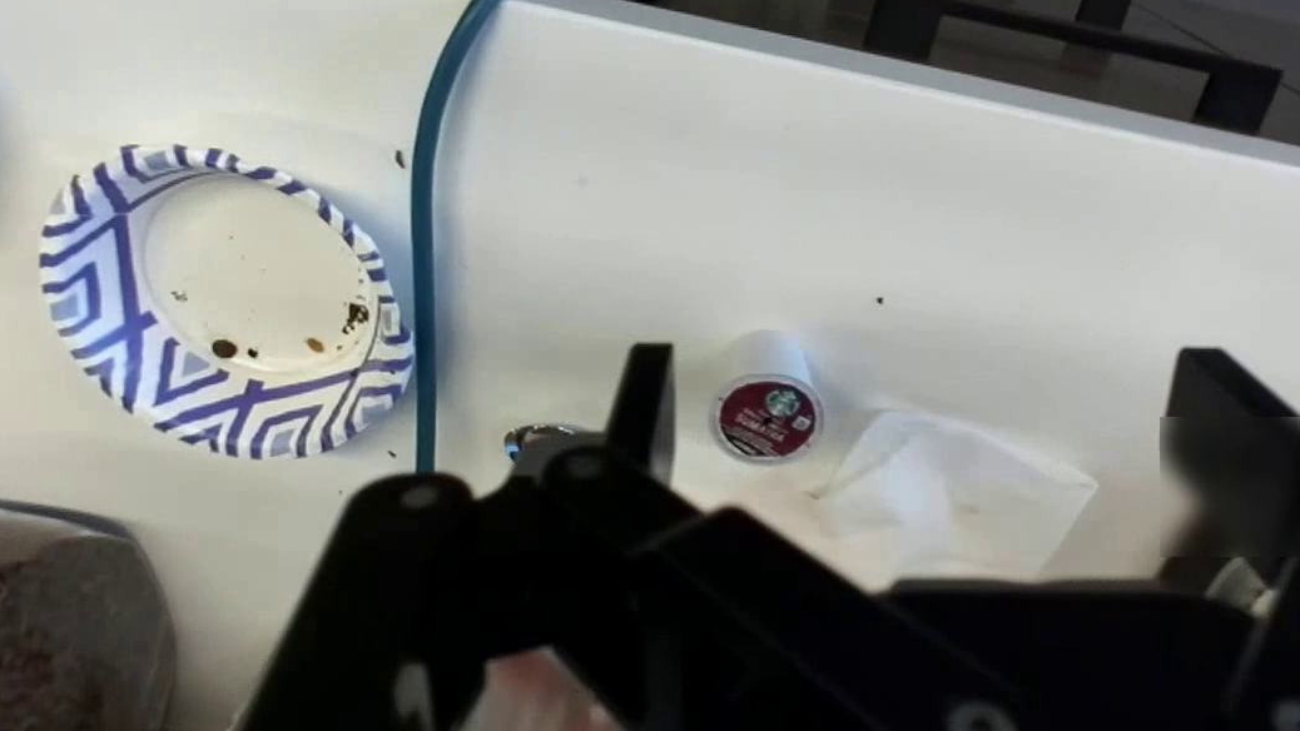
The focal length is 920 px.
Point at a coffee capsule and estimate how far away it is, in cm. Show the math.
Position in the image: (768, 414)
Endpoints: (740, 339), (782, 461)
Apparent size = sqrt((782 - 740)^2 + (461 - 339)^2) = 129 px
Actual size: about 5.6 cm
Depth = focal length * actual size / apparent size = 920 * 5.6 / 129 = 39.9 cm
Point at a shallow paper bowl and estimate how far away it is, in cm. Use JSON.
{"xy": [256, 255], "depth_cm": 40.9}
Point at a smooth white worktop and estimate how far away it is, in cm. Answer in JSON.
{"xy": [1063, 244], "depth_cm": 39.5}
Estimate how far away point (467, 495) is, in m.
0.109
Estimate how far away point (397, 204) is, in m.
0.397
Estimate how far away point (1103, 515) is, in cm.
46.2
